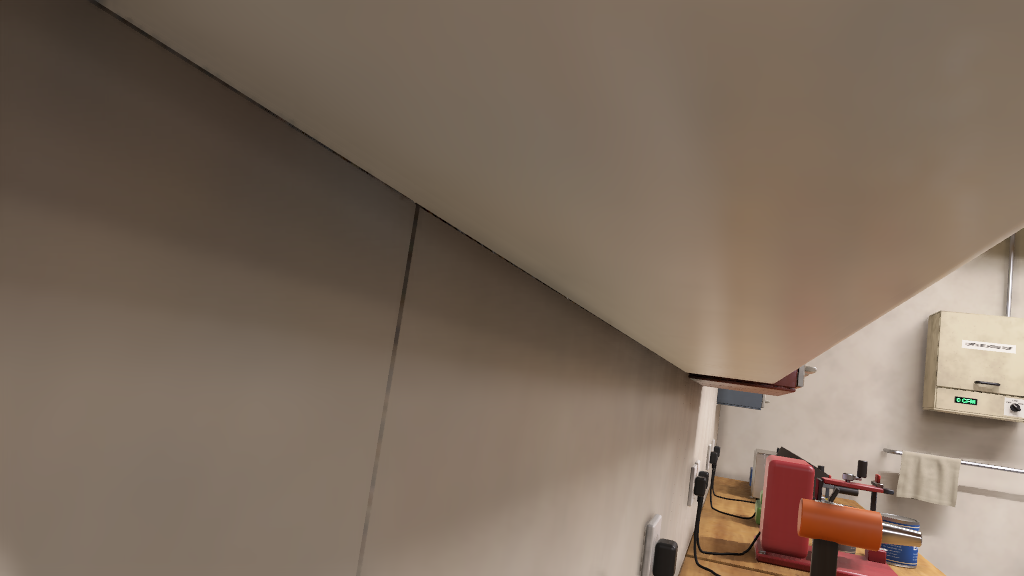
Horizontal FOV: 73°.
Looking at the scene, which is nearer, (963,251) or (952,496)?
(963,251)

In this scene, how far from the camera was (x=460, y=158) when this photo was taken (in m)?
0.144

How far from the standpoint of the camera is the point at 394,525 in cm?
19.4

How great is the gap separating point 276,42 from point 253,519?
3.52 inches

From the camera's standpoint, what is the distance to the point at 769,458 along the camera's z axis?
1.789 metres

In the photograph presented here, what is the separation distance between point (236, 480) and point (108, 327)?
0.043 m

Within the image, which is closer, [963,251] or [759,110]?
[759,110]

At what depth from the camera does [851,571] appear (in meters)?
1.598

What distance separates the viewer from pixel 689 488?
1510 mm

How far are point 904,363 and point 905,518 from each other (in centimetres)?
160.2

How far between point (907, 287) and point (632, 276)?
0.090 m

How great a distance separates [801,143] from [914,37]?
0.035 m

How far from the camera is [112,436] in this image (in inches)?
4.06

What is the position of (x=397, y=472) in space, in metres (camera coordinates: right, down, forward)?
(-0.032, 0.051, 0.192)

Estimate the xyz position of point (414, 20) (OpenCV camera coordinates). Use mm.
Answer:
(-12, -34, 88)

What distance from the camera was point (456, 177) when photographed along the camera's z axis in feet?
0.521

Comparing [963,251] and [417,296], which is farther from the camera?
[417,296]

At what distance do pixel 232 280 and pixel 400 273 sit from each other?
62 millimetres

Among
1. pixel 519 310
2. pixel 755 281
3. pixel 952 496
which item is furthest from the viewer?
pixel 952 496

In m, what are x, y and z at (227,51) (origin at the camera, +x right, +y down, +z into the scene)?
(-0.043, -0.036, 0.106)

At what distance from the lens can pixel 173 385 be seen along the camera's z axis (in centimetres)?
11.3

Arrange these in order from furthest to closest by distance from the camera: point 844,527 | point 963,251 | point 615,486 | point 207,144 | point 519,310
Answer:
1. point 844,527
2. point 615,486
3. point 519,310
4. point 963,251
5. point 207,144

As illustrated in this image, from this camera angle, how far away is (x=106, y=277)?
0.327ft
